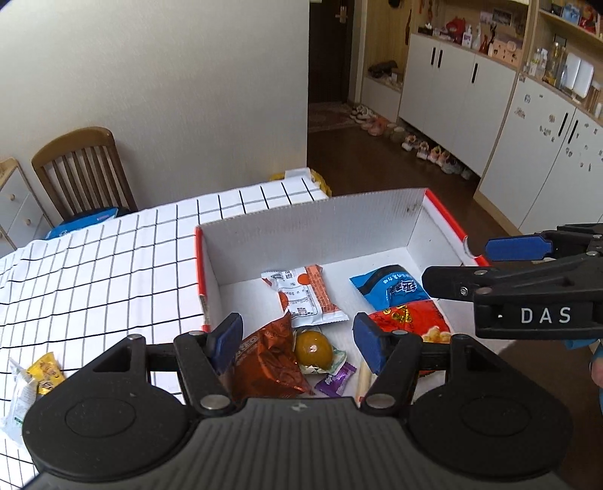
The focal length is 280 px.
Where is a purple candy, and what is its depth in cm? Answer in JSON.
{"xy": [334, 385], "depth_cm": 25.9}
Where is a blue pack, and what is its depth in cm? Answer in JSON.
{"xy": [388, 286], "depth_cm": 30.2}
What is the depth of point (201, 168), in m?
1.110
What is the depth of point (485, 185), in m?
1.530
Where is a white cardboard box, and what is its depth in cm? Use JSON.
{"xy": [352, 235], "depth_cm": 34.6}
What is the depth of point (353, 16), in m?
1.985
